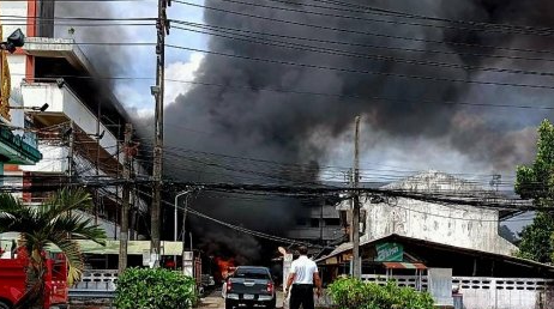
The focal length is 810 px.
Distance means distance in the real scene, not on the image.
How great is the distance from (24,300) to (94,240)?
147 centimetres

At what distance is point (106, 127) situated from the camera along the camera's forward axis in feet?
155

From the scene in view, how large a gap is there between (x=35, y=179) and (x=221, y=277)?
13.9 metres

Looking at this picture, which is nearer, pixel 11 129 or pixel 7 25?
pixel 11 129

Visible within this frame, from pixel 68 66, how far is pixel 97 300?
785 inches

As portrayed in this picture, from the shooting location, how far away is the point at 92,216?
4058 cm

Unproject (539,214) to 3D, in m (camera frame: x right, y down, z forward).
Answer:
(14.38, 3.32, 44.85)

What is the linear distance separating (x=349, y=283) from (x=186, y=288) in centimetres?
257

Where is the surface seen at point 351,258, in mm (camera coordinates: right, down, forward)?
(2741, 3796, 29820)

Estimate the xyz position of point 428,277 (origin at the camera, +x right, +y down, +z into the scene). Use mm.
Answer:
(5153, 4175, 27750)

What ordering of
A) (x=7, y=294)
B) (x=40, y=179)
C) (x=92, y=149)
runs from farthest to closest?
(x=92, y=149) → (x=40, y=179) → (x=7, y=294)

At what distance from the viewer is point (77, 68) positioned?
144ft

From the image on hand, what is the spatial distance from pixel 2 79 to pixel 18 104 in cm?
218

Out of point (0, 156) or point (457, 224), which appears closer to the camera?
point (0, 156)

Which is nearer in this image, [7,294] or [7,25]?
[7,294]

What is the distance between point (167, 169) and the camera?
133 feet

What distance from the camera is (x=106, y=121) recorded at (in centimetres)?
5213

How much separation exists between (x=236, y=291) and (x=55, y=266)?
7361 millimetres

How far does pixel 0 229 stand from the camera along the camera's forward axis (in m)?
13.2

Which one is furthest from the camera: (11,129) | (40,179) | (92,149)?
(92,149)

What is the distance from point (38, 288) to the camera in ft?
43.1

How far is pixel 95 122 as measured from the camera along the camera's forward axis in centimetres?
4730

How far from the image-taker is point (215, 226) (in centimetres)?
4415
